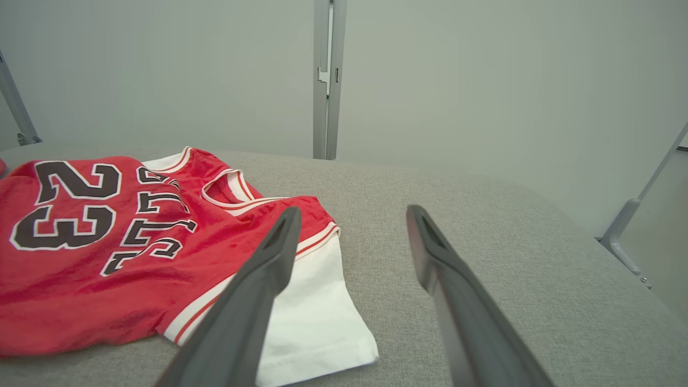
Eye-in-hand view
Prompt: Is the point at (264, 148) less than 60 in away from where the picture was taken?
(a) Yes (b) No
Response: (a)

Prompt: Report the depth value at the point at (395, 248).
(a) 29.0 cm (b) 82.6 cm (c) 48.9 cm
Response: (a)

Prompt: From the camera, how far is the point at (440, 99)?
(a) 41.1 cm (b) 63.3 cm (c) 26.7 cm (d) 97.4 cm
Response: (b)

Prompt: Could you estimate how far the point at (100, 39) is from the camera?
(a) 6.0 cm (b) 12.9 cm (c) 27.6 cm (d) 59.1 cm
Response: (d)

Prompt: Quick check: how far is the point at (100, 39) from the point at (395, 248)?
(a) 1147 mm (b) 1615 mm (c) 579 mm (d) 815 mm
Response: (d)

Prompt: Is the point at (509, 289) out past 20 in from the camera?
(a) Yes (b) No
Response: (b)

